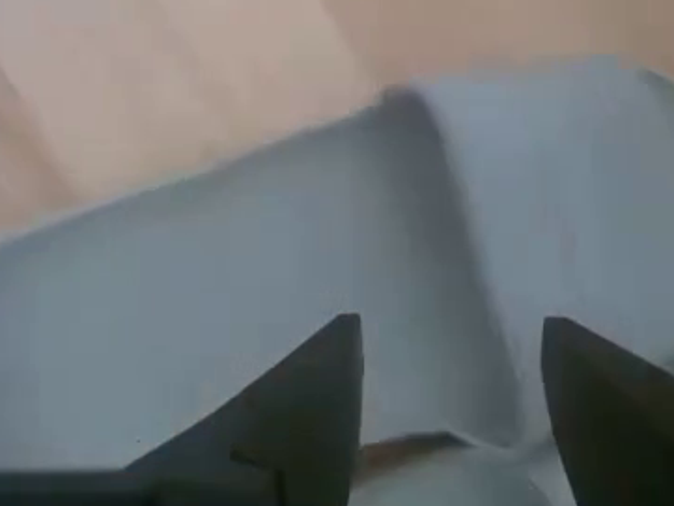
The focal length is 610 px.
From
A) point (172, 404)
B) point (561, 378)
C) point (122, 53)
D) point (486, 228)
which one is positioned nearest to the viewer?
point (561, 378)

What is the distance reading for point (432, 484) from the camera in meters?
0.168

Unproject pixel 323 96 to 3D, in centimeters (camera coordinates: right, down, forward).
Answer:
(-0.4, -5.0, 19.5)

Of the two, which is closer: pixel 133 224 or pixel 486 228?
pixel 486 228

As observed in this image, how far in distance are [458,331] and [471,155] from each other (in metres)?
0.054

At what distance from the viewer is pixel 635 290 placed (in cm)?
15.0

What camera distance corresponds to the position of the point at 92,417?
15.8 centimetres

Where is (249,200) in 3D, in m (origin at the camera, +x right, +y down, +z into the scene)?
(-0.023, -0.014, 0.168)

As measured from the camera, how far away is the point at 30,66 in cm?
18.3

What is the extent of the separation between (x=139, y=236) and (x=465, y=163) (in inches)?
3.41

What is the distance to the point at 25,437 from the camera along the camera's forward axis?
15.4 centimetres

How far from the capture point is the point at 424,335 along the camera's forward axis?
0.554ft

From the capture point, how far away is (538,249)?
0.140 meters

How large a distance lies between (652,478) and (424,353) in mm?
105

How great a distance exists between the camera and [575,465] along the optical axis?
8.6 cm

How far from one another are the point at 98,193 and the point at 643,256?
6.12 inches

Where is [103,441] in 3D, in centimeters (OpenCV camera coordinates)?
(-5.7, 4.7, 15.8)

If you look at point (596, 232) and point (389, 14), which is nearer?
point (596, 232)

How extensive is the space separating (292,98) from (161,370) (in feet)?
0.298

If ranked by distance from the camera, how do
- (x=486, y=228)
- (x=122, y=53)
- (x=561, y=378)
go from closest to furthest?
1. (x=561, y=378)
2. (x=486, y=228)
3. (x=122, y=53)

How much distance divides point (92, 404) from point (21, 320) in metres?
0.027

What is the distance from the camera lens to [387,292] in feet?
0.553

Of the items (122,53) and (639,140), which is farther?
(122,53)
